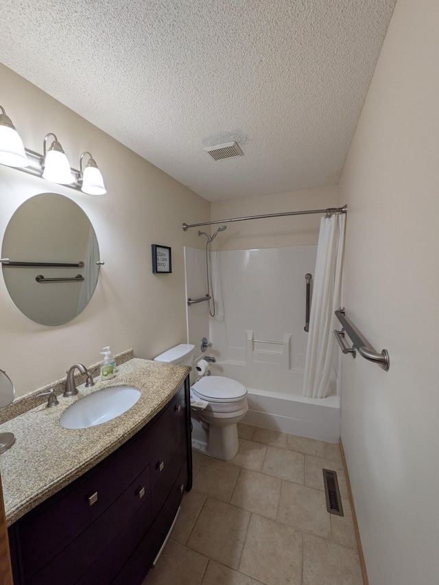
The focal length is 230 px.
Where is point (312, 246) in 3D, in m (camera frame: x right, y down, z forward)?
(0.95, -0.46, 2.30)

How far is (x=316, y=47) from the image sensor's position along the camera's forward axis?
88 centimetres

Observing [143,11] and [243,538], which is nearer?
[143,11]

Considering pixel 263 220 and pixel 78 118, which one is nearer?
pixel 78 118

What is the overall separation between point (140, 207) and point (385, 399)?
5.68 ft

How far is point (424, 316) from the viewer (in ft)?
1.81

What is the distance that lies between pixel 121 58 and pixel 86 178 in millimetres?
514

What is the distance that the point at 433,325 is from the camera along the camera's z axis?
511 mm

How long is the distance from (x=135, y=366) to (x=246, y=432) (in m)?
1.33

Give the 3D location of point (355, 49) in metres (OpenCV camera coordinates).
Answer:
(0.54, -0.96, 0.89)

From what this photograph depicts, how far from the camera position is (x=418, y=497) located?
0.56m

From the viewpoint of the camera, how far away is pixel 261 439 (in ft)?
6.54

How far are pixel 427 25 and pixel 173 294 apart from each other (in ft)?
6.04

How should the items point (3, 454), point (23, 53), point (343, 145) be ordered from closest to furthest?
point (3, 454)
point (23, 53)
point (343, 145)

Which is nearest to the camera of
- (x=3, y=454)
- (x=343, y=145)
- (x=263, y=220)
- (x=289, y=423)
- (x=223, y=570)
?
(x=3, y=454)

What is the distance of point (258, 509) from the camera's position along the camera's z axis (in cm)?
140

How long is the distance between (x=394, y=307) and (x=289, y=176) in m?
1.69

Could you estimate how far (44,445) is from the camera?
0.77 metres

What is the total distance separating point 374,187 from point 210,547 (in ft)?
6.44

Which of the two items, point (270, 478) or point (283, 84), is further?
point (270, 478)

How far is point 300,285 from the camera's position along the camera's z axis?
2361 mm

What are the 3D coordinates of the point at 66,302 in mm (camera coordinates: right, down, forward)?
(-777, 50, 1145)

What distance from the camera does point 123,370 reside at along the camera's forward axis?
135 centimetres
